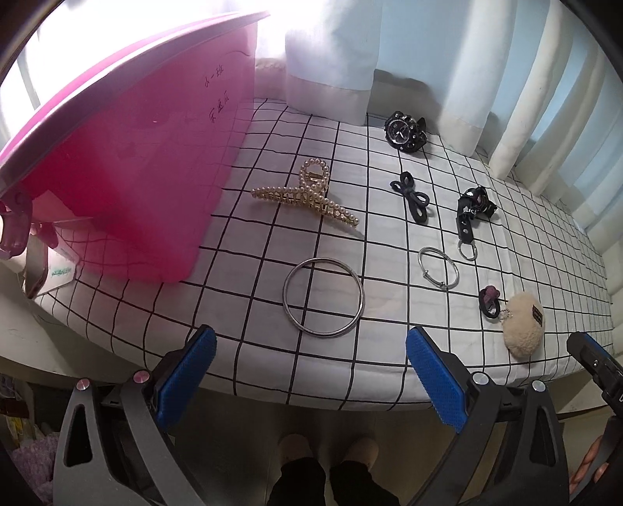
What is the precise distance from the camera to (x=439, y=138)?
355 mm

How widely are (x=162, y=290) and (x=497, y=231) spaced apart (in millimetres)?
418

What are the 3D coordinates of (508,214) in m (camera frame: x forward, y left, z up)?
(0.286, -0.320, 0.076)

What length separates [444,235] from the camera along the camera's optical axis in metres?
0.25

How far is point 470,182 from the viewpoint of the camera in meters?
0.30

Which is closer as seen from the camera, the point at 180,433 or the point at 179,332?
the point at 179,332

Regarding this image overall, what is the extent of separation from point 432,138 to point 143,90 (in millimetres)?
431

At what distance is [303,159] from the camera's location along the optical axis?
0.941 ft

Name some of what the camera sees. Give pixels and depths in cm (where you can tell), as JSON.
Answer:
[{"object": "pink bin", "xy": [128, 163], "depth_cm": 8.6}, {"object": "large silver bangle", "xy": [324, 296]}, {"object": "ring", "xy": [469, 218]}, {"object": "black watch", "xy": [403, 130], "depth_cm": 29.2}, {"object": "checked cloth", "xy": [241, 272], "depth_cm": 21.2}, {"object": "black bow tie", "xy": [414, 198]}]

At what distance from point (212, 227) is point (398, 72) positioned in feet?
1.26

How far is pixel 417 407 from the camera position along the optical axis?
17.8cm

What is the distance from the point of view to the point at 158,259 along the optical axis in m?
0.15

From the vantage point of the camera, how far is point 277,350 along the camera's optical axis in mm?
184

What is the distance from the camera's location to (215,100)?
158mm

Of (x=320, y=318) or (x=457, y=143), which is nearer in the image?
(x=320, y=318)

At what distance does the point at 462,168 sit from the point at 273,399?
1.362ft

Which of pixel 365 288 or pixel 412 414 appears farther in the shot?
pixel 412 414

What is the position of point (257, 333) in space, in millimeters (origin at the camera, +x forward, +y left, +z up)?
(189, 45, -61)
